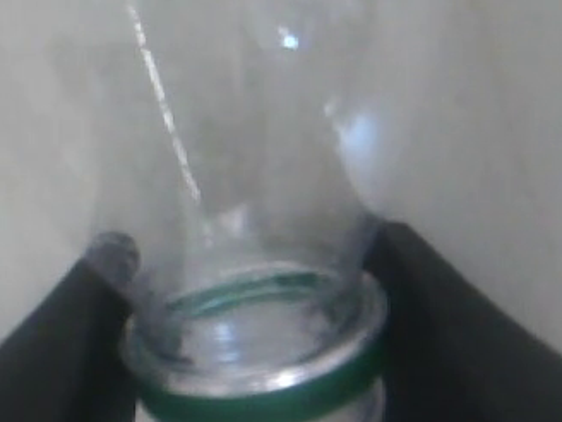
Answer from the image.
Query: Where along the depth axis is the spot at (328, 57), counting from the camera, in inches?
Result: Approximately 5 in
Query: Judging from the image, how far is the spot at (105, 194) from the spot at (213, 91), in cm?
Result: Approximately 3 cm
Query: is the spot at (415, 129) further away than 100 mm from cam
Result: Yes
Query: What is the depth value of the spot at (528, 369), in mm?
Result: Approximately 87 mm
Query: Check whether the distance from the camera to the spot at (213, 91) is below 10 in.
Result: Yes
